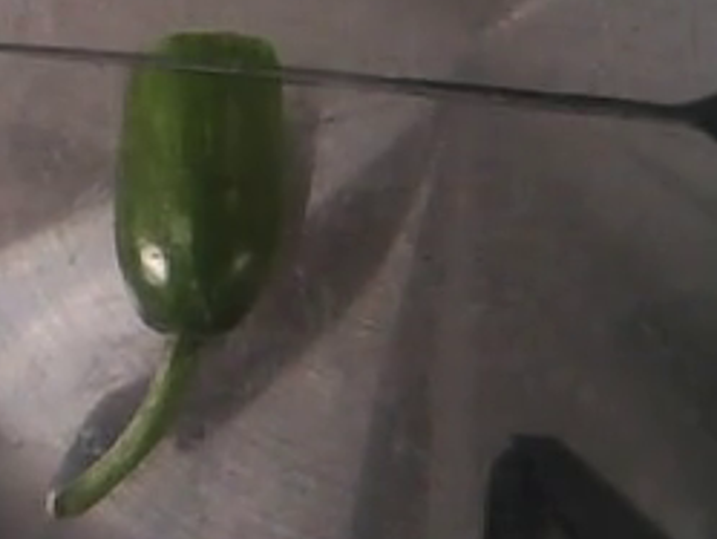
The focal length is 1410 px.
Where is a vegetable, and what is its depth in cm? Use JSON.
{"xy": [203, 203], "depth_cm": 21.3}
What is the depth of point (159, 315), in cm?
21.9
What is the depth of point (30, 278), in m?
0.238
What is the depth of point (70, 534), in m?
0.228
